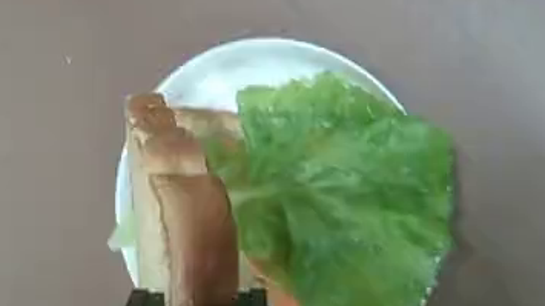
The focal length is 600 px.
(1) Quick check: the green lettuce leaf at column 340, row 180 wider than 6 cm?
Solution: Yes.
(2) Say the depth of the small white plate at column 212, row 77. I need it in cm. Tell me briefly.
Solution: I'd estimate 33.5 cm.
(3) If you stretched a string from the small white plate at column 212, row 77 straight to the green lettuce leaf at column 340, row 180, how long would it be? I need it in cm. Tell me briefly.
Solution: approx 10.2 cm
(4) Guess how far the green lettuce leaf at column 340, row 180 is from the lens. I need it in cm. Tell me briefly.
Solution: Around 27.3 cm.
